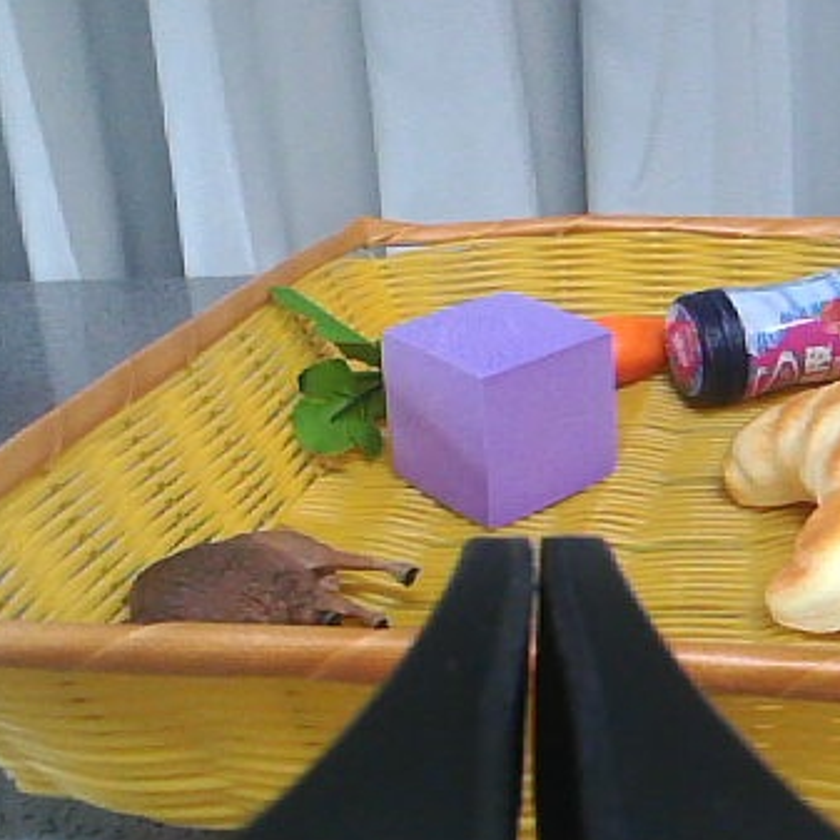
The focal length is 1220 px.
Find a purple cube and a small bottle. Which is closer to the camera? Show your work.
Purple cube: pixel (502, 377), depth ≈ 40.0 cm
Small bottle: pixel (739, 345), depth ≈ 48.8 cm
Compare the depths: 40.0 < 48.8
Answer: purple cube
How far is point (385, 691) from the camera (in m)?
0.084
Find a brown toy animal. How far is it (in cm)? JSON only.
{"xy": [275, 577], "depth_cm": 32.5}
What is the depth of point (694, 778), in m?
0.074
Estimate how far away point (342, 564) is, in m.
0.360
